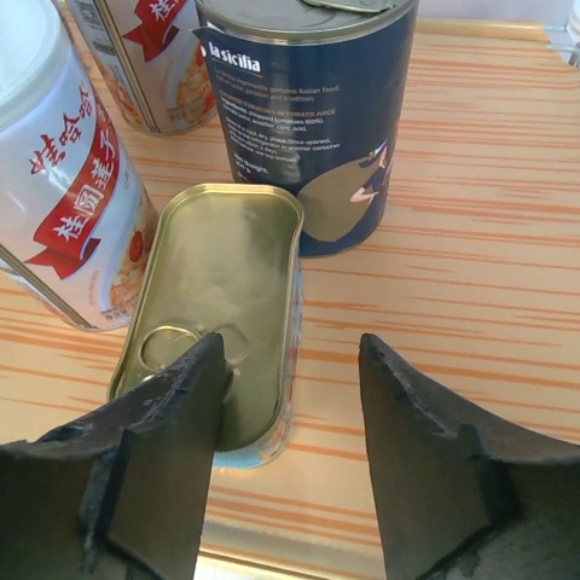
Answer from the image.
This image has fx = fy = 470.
State the lateral offset of the gold tin at (224,271) with respect to the gripper tips. Round it.
=> For the gold tin at (224,271): 2 cm to the left.
What is the fingertip distance to the dark can at (307,75)? Round it.
=> Around 8 cm to the dark can at (307,75).
how far r the fingers from the white-lidded can at (17,154)
Round it.
=> That's about 9 cm.
